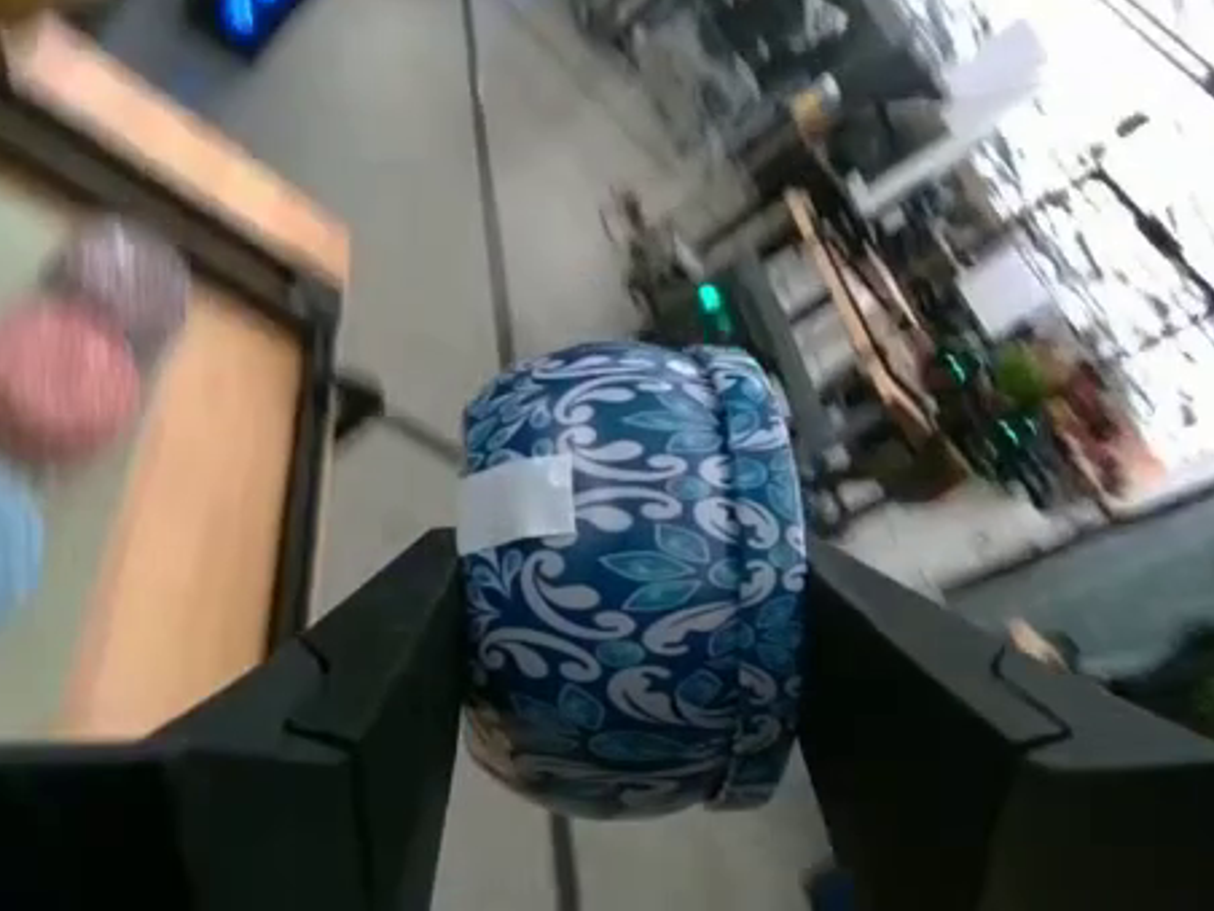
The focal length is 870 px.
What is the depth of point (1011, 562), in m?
3.857
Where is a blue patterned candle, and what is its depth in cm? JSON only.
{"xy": [629, 576], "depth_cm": 9.0}
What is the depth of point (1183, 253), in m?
3.455
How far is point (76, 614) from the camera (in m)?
0.339
